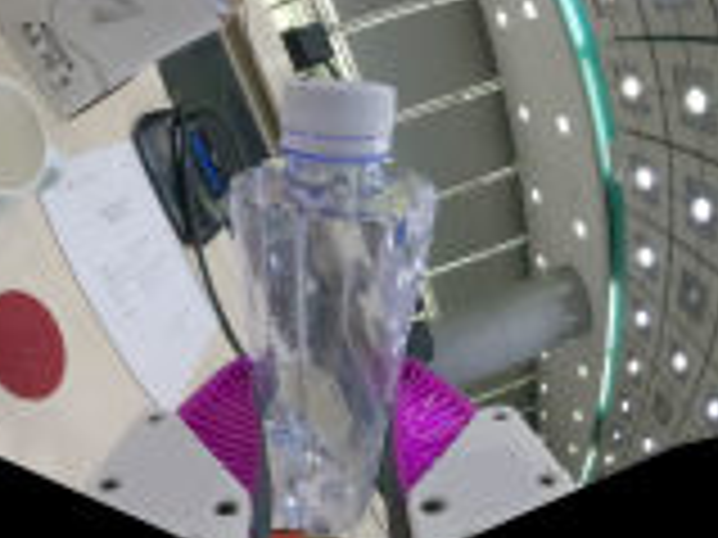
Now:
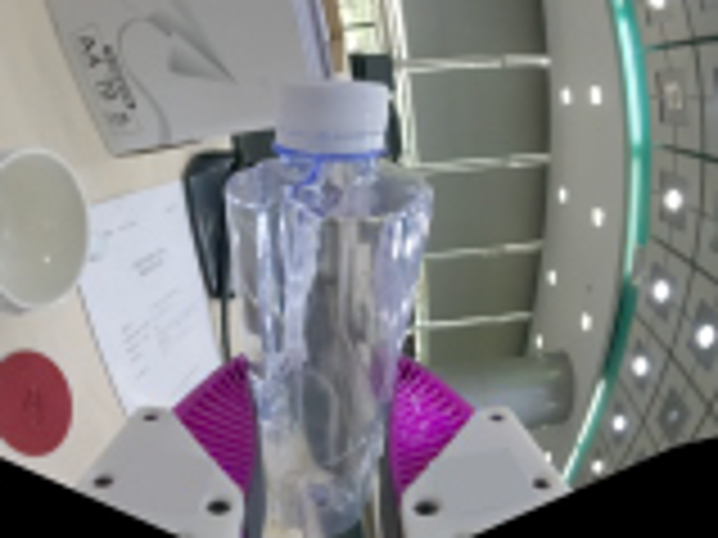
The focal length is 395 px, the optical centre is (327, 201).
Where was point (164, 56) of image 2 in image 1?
[87, 13]
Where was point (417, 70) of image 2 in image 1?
[351, 30]
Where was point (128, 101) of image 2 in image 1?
[67, 64]
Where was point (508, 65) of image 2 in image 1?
[438, 4]
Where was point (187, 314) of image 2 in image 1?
[163, 259]
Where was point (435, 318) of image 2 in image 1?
[435, 264]
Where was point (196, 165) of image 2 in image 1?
[143, 123]
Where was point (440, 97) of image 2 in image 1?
[380, 51]
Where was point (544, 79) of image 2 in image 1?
[476, 7]
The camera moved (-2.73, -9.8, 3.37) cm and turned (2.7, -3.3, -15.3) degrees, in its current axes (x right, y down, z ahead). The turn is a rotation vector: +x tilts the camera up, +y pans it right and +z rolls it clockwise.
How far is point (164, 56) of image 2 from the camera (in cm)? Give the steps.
Same point in image 1: (87, 13)
Lens distortion: too large to triangulate
Estimated depth ~ 27.0 cm
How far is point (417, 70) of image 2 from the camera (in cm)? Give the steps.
Same point in image 1: (351, 30)
Lens distortion: too large to triangulate
Estimated depth ~ 474.6 cm
